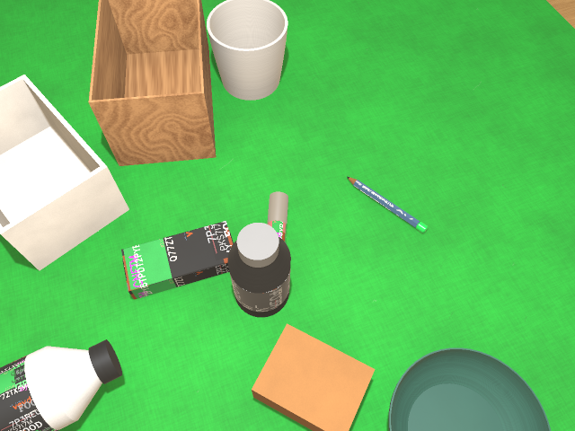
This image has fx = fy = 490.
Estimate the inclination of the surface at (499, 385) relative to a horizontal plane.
About 53°.
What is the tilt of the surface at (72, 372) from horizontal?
About 34°.
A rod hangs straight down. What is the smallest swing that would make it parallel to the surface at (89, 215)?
About 0°.
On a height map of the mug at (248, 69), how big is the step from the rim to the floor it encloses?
About 7.4 cm.
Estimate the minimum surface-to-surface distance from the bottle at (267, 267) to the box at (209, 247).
About 0.5 cm.
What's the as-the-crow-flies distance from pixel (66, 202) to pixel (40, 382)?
About 14.5 cm.
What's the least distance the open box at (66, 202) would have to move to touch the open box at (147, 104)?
About 2.1 cm.
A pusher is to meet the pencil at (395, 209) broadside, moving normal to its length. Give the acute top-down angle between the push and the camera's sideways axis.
About 51°.
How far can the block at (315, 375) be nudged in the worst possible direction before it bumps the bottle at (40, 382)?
About 9.9 cm.
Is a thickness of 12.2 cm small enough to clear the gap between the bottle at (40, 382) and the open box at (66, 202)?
No.
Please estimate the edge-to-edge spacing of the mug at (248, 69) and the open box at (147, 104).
About 0.5 cm.
